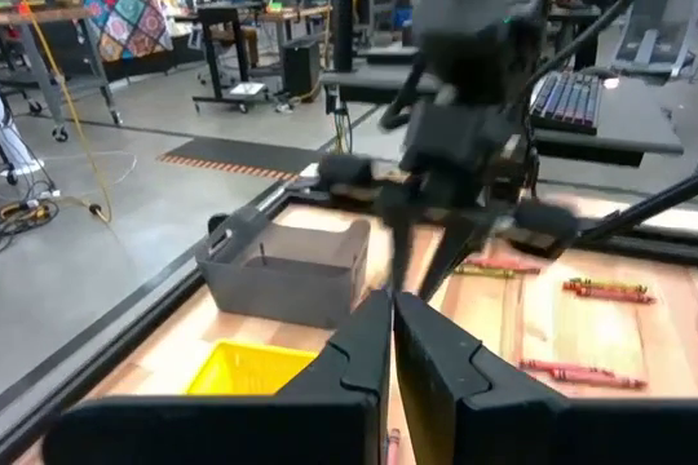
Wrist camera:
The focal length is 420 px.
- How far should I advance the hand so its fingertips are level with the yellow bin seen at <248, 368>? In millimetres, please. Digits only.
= 247
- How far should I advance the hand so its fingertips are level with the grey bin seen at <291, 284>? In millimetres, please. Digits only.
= 327
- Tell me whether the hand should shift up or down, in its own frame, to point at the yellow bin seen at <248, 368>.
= down
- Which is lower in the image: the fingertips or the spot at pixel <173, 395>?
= the spot at pixel <173, 395>
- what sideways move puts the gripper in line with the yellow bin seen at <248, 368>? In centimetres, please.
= left by 11.5
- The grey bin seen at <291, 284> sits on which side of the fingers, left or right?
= left
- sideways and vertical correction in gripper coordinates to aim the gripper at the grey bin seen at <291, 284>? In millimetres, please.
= left by 82 and down by 156
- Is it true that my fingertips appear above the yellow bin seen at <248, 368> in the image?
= yes
